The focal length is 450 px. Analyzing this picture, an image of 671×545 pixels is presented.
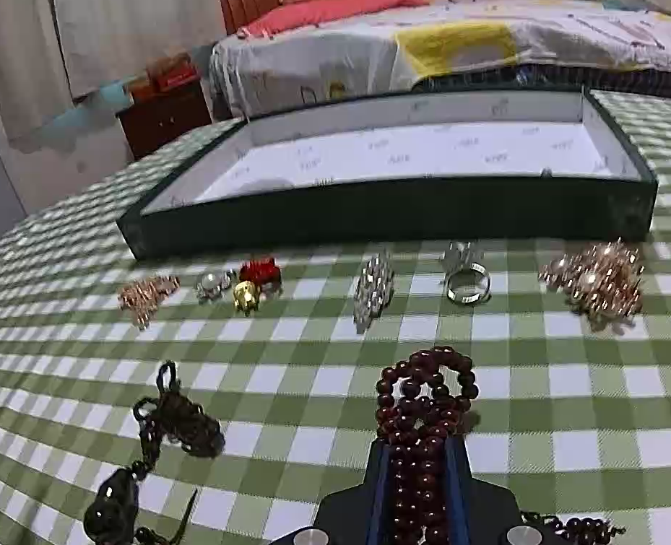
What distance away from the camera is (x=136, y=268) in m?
0.30

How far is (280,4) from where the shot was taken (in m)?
2.28

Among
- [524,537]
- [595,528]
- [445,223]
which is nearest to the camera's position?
[524,537]

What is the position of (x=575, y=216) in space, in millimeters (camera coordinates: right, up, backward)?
(114, 31, -192)

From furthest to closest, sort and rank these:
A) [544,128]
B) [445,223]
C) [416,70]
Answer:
[416,70] → [544,128] → [445,223]

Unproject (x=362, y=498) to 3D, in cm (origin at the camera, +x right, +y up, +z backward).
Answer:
(0.5, -4.8, -8.7)

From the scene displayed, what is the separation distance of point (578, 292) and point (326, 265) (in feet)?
0.41

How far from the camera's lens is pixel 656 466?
0.322 ft

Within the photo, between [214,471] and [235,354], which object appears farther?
[235,354]

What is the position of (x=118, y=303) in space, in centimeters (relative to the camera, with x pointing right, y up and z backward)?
(-14.2, -1.5, -26.3)

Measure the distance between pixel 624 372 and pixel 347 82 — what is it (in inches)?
29.96

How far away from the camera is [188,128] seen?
2.17 metres

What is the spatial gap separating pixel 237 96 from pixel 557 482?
203.4 cm

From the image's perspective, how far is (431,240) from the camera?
22.7cm

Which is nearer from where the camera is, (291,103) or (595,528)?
(595,528)

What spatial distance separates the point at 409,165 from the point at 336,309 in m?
0.16

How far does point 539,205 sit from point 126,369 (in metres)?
0.22

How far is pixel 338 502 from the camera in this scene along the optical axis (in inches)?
3.42

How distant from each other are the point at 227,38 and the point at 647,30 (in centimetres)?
206.3

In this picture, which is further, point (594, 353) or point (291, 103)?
point (291, 103)

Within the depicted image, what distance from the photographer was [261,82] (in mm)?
1373

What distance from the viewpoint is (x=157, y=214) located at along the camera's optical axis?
27.0cm

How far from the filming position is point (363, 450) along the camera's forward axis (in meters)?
0.14
